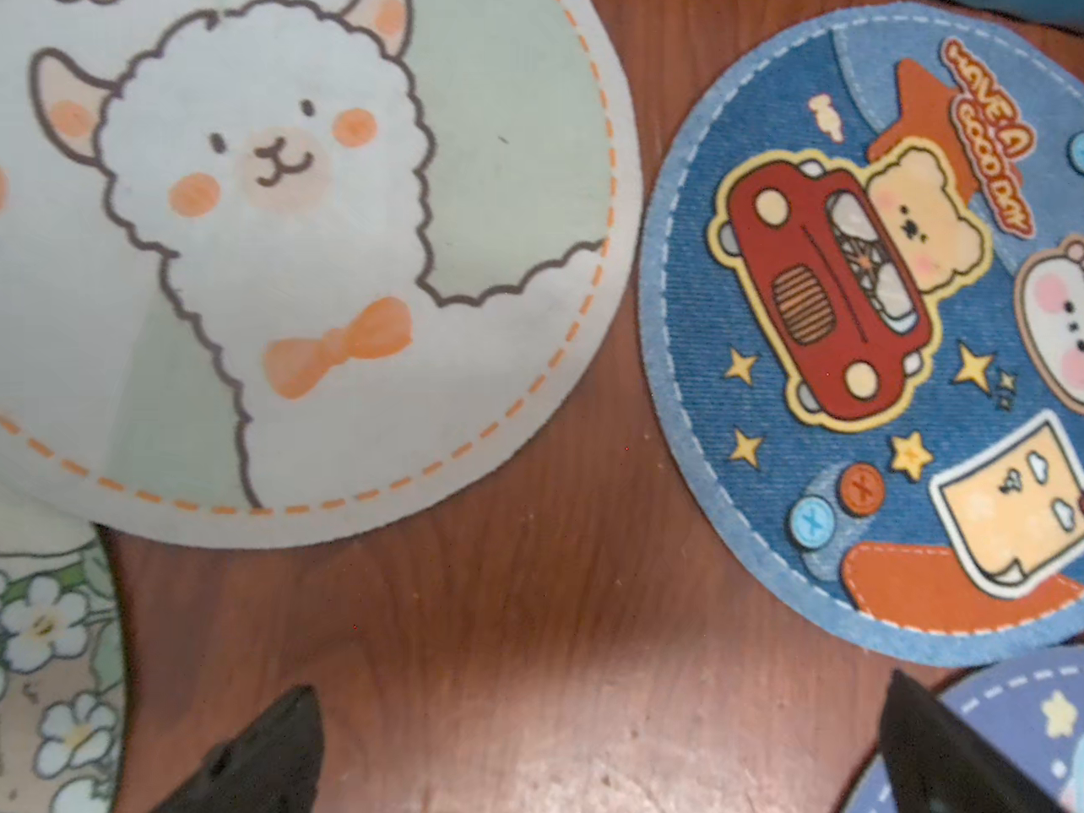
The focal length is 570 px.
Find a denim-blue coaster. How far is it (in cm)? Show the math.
Pixel: (919, 279)
Endpoints: (856, 641), (967, 18)
Span in the image = √((967 − 856)² + (641 − 18)²) = 633 px
True span ≈ 17.9 cm
Distance = focal length × true span ÷ span in the image = 570 × 17.9 ÷ 633 = 16.1 cm
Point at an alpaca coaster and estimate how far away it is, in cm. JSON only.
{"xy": [250, 177], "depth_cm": 14.0}
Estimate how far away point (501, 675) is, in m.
0.137
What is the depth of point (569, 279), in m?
0.149
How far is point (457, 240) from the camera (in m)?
0.146
